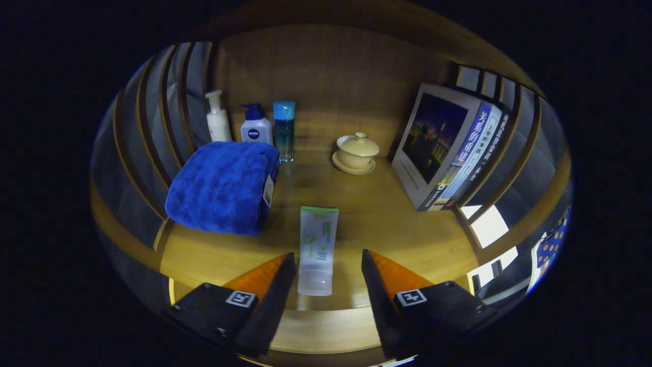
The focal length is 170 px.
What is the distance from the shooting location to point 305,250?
0.711 feet

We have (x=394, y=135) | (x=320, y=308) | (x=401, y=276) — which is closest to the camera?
(x=401, y=276)

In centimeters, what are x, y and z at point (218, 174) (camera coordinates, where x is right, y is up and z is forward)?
(-17.9, 2.9, 22.4)

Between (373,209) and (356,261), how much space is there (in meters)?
0.115

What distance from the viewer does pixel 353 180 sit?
0.347 meters

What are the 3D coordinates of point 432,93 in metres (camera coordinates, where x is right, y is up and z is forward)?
(0.194, 0.212, 0.219)

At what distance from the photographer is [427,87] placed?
229mm

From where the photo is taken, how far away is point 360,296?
17.3cm

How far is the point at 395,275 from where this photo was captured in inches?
3.77

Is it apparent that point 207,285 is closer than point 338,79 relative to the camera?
Yes

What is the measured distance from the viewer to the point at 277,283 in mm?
92

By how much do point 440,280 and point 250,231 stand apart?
0.304 meters

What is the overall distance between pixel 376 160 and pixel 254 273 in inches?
15.72

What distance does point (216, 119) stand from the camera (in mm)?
261

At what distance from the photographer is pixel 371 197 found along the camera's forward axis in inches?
12.42

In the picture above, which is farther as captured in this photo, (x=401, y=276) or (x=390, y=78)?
(x=390, y=78)

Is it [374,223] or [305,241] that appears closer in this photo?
[305,241]

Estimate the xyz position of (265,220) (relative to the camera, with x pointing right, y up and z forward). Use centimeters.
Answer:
(-10.3, -5.4, 24.5)

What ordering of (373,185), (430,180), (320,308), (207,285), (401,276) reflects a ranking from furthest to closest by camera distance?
(373,185)
(430,180)
(320,308)
(401,276)
(207,285)

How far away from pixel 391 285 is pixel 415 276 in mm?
21

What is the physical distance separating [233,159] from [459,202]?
18.34 inches

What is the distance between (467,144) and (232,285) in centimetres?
32.2

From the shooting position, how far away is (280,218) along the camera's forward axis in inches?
10.02
